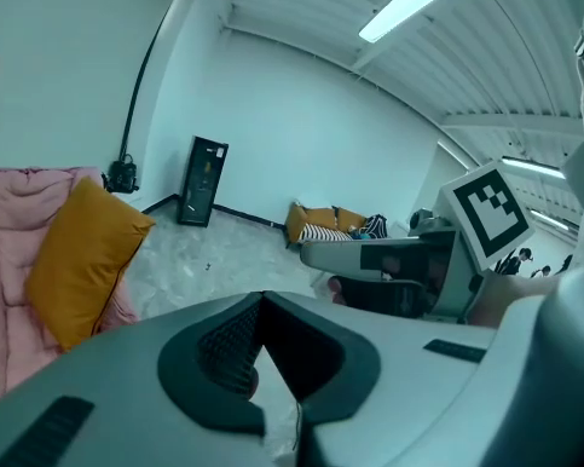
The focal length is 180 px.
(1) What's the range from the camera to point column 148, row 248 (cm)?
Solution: ~133.7 cm
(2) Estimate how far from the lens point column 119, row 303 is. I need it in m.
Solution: ~0.379 m
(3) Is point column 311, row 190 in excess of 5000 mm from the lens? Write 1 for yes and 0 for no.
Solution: 0
